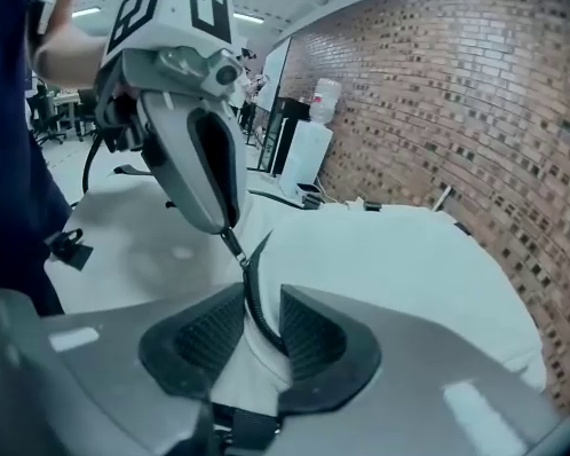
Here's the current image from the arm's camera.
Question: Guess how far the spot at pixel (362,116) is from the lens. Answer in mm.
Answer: approx. 1315mm

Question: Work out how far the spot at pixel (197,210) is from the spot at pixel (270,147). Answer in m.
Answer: approx. 2.059m

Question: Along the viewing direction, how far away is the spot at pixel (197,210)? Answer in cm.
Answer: approx. 10.0cm

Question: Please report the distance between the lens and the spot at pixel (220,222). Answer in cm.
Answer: approx. 11.2cm

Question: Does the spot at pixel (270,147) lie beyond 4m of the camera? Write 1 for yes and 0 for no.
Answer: 0

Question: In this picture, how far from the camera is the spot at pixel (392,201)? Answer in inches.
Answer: approx. 47.2in

